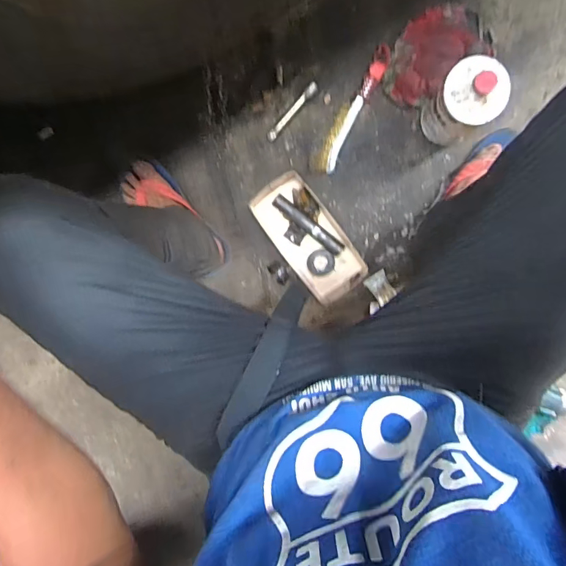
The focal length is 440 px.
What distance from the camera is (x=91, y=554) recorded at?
1.137ft

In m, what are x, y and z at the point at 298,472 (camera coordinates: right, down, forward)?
(0.012, 0.149, 0.345)

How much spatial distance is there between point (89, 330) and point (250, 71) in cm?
59.3

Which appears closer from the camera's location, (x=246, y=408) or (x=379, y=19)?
(x=246, y=408)

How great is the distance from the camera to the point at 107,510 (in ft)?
1.197

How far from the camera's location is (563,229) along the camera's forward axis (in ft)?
1.163

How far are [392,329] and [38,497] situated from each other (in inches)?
13.46

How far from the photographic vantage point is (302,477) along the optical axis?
0.341m

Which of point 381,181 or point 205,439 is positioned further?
point 381,181

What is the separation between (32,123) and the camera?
2.675ft

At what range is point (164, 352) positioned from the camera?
1.375 feet

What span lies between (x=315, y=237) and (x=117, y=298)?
0.461 m

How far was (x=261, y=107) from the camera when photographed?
0.802m

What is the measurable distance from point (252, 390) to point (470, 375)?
22.0 cm

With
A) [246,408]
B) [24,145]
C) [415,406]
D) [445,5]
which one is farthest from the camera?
[24,145]

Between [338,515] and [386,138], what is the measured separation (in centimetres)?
66.5

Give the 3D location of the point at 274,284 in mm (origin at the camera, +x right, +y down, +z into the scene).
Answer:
(-17, 3, 838)

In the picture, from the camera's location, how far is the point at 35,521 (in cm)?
31.9

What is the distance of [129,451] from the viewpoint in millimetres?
895

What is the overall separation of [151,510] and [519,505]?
831 millimetres

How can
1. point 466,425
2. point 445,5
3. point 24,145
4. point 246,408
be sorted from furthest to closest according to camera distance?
1. point 24,145
2. point 445,5
3. point 246,408
4. point 466,425

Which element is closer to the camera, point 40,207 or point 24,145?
point 40,207

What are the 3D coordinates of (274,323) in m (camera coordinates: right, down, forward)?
(-0.009, 0.047, 0.503)
